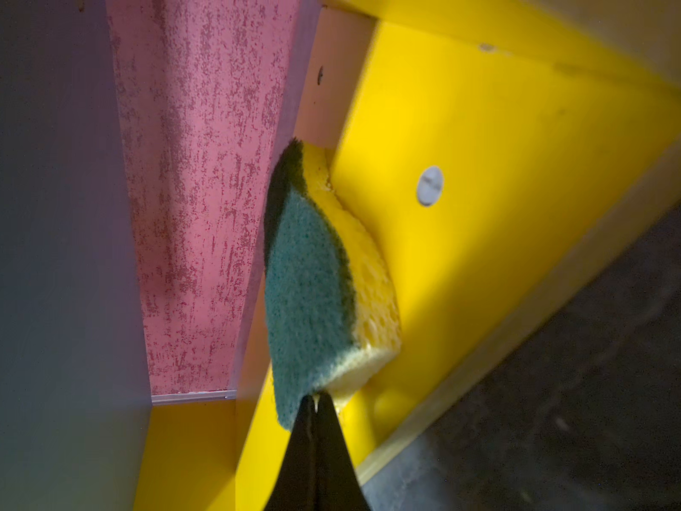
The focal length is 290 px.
<question>how far apart the dark green wavy-edged foam sponge at (307, 282) and the spot at (290, 277)
Use centimetres. Digits only.</question>
<answer>1.4</answer>
<question>how far apart the spot at (253, 125) and the spot at (197, 184)
Use centimetres. Digits only.</question>
<answer>11.3</answer>
<question>how far apart the spot at (207, 324) and the spot at (499, 371)
Use centimetres. Digits only.</question>
<answer>61.7</answer>
<question>how far apart the spot at (168, 49) and the spot at (454, 425)
Use centimetres. Digits only.</question>
<answer>39.0</answer>
<question>Which of the dark green wavy-edged foam sponge at (307, 282) and the spot at (207, 324) is the camera farther from?</question>
<answer>spot at (207, 324)</answer>
<question>Give me the depth of the spot at (197, 184). Use centimetres. Digits only.</question>
<answer>39.0</answer>
<question>Tell me the depth offset from the spot at (168, 49) to the spot at (253, 125). Use centimetres. Digits only.</question>
<answer>7.9</answer>
